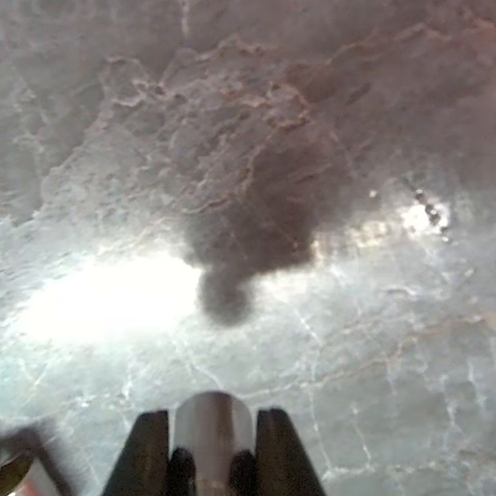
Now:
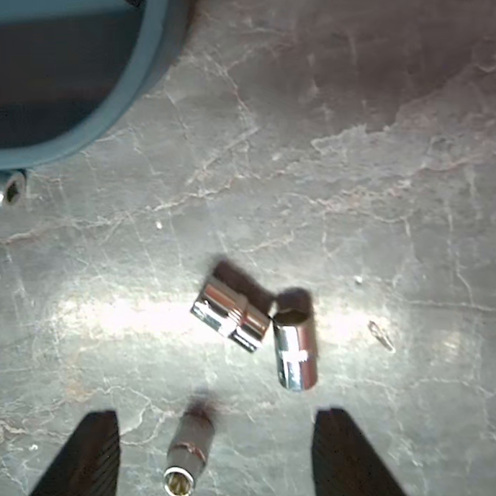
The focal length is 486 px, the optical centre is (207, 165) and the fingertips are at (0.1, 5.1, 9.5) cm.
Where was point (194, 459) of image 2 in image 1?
out of view
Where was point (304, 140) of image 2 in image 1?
out of view
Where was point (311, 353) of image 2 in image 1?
out of view
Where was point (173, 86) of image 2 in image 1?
out of view
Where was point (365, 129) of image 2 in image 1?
[10, 222]
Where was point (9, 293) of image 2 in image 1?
out of view
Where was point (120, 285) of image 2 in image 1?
out of view
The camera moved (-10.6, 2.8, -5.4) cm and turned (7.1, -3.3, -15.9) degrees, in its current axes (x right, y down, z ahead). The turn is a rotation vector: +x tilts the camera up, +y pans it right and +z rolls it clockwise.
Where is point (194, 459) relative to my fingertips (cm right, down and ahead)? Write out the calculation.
Match in image 1: out of view, so can't triangulate
Depth ≈ 19.3 cm
Right of the camera ≈ -0.5 cm
Down from the camera ≈ 10.9 cm
From the fingertips = (right, down, depth) − fingertips = (-0.5, 10.9, 19.3) − (0.1, 5.1, 9.5) = (-0.6, 5.8, 9.8) cm
Between the fingers? no
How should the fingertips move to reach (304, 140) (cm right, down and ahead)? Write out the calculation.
Match in image 1: out of view, so can't triangulate
Depth ≈ 18.5 cm
Right of the camera = (x − centre x) × depth / focal length = (304 − 207) × 18.5 / 486 = 3.7 cm
Down from the camera = (y − centre y) × depth / focal length = (140 − 165) × 18.5 / 486 = -1.0 cm
From the fingertips = (right, down, depth) − fingertips = (3.7, -1.0, 18.5) − (0.1, 5.1, 9.5) = (3.6, -6.1, 9.0) cm
Between the fingers? no
